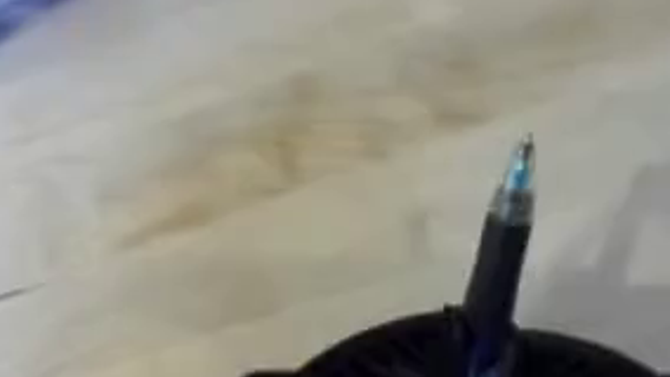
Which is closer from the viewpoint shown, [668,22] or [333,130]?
[668,22]

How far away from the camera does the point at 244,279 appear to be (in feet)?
1.235

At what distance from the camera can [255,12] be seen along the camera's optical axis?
39.2cm

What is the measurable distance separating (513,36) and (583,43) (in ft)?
0.095

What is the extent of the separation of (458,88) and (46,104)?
0.191 m

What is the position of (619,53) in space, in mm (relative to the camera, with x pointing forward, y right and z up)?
(336, 113, 55)

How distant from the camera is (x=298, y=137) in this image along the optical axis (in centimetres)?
37.7

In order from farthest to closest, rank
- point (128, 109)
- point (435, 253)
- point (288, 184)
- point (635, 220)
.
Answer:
point (128, 109) → point (288, 184) → point (435, 253) → point (635, 220)

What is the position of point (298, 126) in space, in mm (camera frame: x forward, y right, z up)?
(378, -14, 26)

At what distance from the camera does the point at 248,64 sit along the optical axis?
39.0cm

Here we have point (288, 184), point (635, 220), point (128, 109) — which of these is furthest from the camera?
point (128, 109)

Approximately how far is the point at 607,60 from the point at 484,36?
0.168ft

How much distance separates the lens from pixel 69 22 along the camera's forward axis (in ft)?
1.385

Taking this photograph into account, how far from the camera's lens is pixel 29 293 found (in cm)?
41.0

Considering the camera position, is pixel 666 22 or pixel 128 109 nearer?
pixel 666 22

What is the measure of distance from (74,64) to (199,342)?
140 mm

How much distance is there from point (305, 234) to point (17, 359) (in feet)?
0.476

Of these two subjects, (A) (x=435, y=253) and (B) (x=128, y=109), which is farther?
(B) (x=128, y=109)

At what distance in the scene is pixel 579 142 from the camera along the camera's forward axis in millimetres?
337

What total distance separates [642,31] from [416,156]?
104 millimetres

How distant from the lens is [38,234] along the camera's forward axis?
41.3 centimetres

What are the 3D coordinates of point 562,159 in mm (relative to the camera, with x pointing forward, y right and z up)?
(338, 91, 12)

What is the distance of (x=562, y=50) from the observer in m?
0.344
